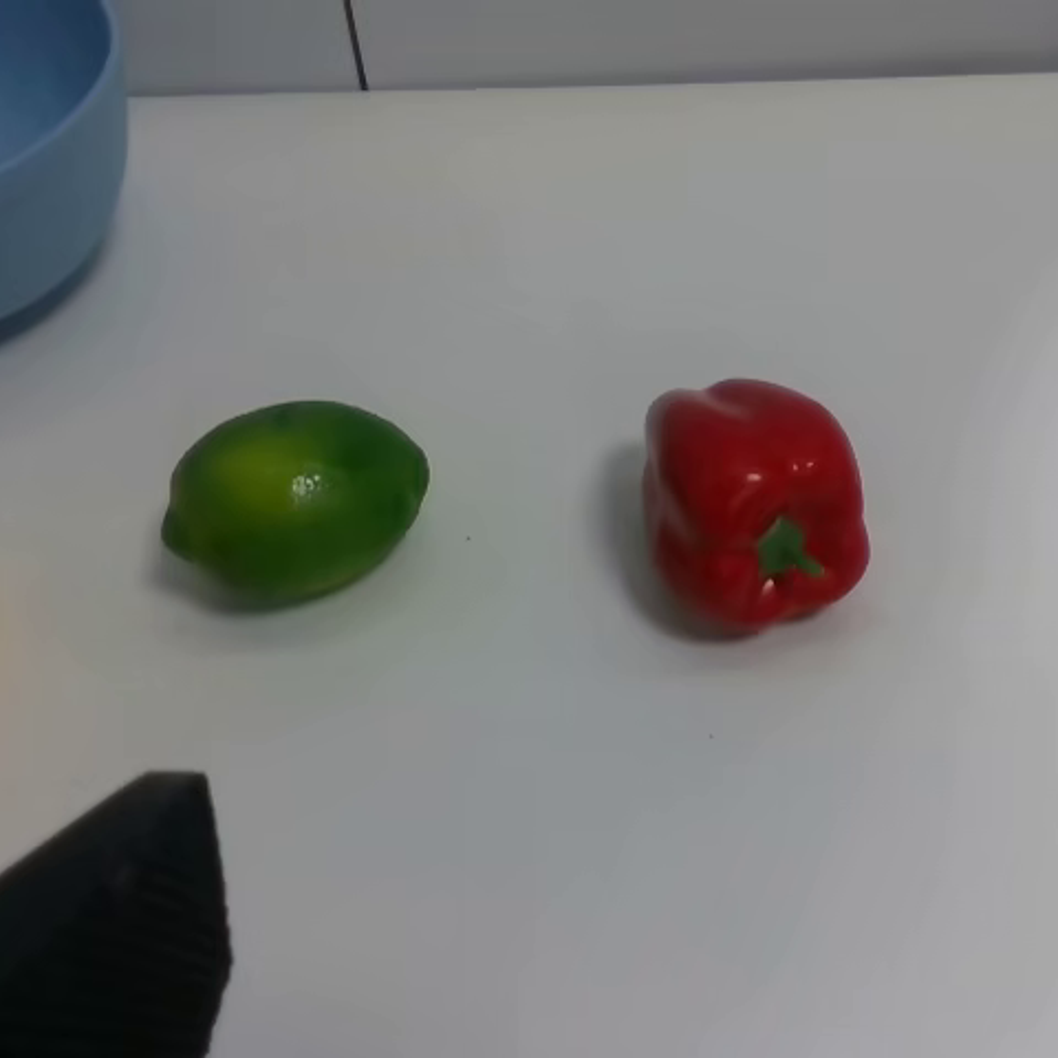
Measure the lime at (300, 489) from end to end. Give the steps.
Actual size: about 7.5 cm
Edge pixels: (213, 583), (372, 412)
Apparent size = sqrt((372 - 213)^2 + (583 - 412)^2) = 233 px
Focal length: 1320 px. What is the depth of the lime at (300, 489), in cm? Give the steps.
Depth = focal length * actual size / apparent size = 1320 * 7.5 / 233 = 42.5 cm
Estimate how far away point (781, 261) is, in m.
0.572
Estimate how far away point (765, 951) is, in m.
0.378
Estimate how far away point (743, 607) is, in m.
0.426
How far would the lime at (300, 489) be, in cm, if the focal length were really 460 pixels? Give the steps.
Depth = focal length * actual size / apparent size = 460 * 7.5 / 233 = 14.8 cm
